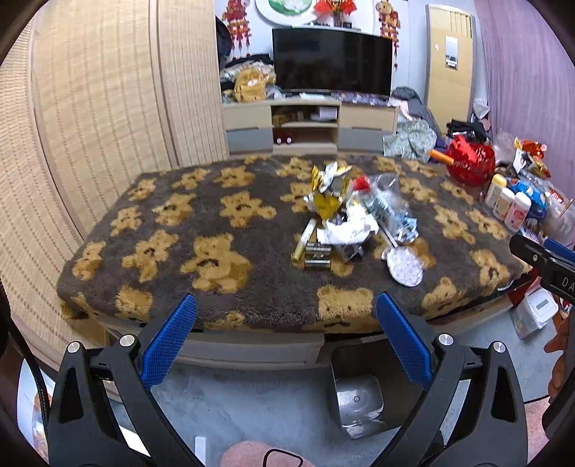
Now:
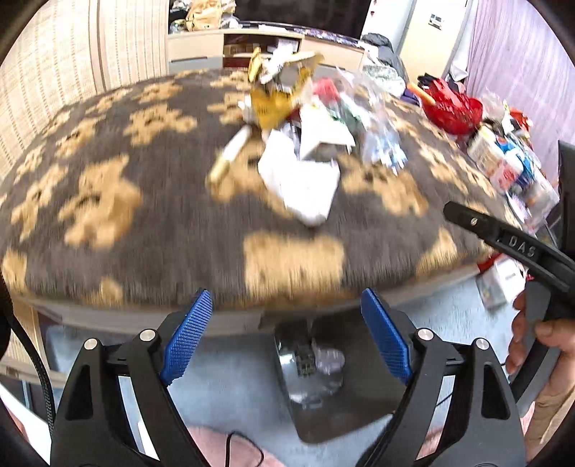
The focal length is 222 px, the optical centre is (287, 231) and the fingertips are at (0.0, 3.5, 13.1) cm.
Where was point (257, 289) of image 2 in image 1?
[325, 316]
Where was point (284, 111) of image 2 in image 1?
[335, 207]
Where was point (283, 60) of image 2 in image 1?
[332, 175]
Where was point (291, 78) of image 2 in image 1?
[338, 186]
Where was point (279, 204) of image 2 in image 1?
[336, 268]
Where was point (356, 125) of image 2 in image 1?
[382, 211]
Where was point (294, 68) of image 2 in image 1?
[340, 179]
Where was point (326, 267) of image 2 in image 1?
[362, 303]
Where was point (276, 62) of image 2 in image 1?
[328, 176]
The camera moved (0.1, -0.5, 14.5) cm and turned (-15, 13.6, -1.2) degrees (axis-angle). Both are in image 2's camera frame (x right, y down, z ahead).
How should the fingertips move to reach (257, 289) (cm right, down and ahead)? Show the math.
Same point in image 1: (325, 316)
Lens distortion: too large to triangulate
Depth by eye ≈ 15.4 cm
Right of the camera ≈ -2.2 cm
Down from the camera ≈ 4.2 cm
Offset = (right, down, depth) − fingertips = (-2.2, 4.2, 15.4) − (0.0, 3.5, 13.1) = (-2.2, 0.7, 2.3) cm
Between the fingers? no
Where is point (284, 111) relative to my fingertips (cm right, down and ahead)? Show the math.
Same point in image 1: (335, 207)
Lens distortion: too large to triangulate
Depth by eye ≈ 22.4 cm
Right of the camera ≈ -0.4 cm
Down from the camera ≈ -13.5 cm
Offset = (right, down, depth) − fingertips = (-0.4, -13.5, 22.4) − (0.0, 3.5, 13.1) = (-0.4, -17.0, 9.3) cm
Between the fingers? no
